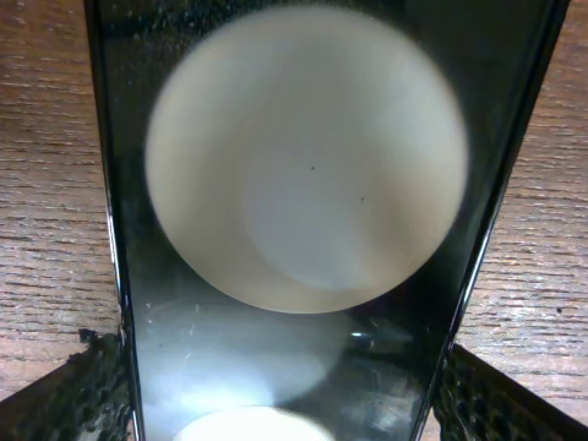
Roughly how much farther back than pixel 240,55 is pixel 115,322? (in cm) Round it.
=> 3 centimeters.
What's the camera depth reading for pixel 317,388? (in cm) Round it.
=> 9 centimeters.
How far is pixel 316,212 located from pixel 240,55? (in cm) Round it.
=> 3 centimeters.
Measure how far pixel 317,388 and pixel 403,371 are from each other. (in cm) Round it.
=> 2 centimeters.
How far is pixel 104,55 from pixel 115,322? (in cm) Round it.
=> 6 centimeters.
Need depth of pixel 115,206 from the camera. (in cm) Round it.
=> 8 centimeters.
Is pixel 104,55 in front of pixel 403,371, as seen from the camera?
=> Yes.
